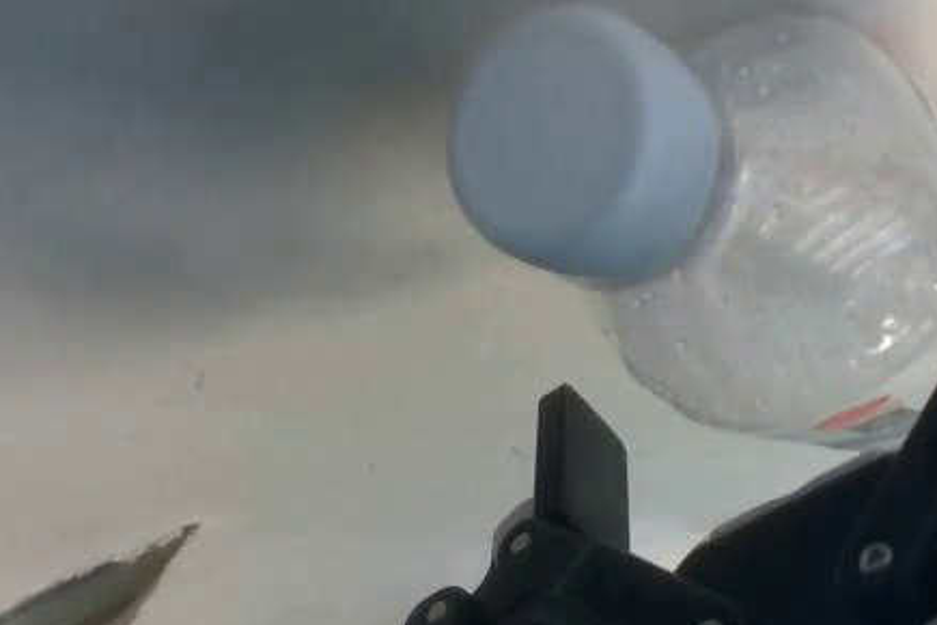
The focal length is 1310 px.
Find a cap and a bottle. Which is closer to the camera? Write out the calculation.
Cap: at (586, 132), depth ≈ 15.6 cm
Bottle: at (759, 199), depth ≈ 18.0 cm
Compare the depths: 15.6 < 18.0
Answer: cap
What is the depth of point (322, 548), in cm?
45.8
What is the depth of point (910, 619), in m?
0.145
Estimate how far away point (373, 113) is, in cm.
20.1
